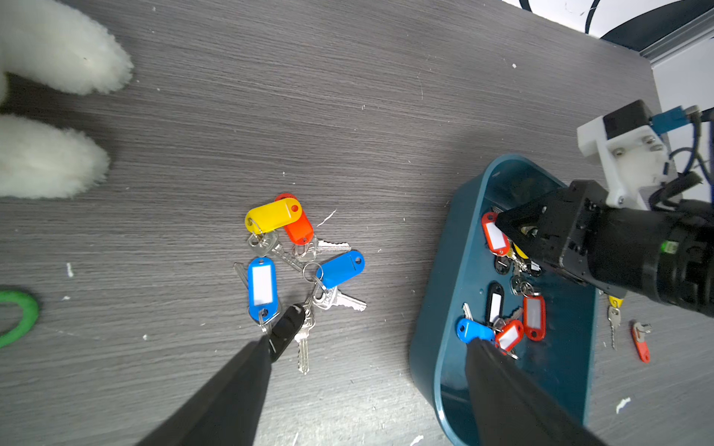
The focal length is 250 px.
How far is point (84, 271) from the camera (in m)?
0.18
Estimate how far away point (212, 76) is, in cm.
23.1
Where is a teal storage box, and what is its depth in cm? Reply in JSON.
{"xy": [556, 359], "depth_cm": 25.8}
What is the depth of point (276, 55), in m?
0.26
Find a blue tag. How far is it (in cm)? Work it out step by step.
Position in the image: (346, 265)
Opposite edges: (321, 279), (364, 258)
Apparent size = sqrt((364 - 321)**2 + (279 - 258)**2) = 48 px
Real size ~ 4.6 cm
Depth = focal length * real size / apparent size = 250 * 4.6 / 48 = 24.0 cm
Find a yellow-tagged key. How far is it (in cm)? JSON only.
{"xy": [276, 214], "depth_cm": 22.0}
